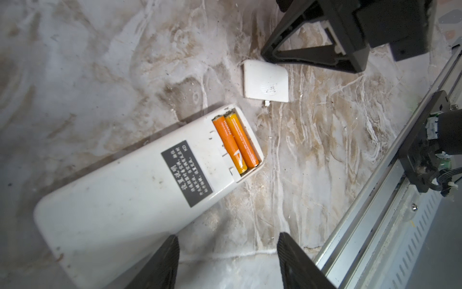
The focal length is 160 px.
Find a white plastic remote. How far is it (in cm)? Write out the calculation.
Pixel: (125, 200)
Endpoints: (130, 153), (175, 232)
Size in the image = sqrt((175 - 130)^2 + (232 - 153)^2) = 91 px
Real size: about 5.2 cm
Depth = focal length * real size / size in the image = 160 * 5.2 / 91 = 9.1 cm
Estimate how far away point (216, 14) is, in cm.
14.5
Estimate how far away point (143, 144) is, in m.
0.113
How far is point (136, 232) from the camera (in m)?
0.091
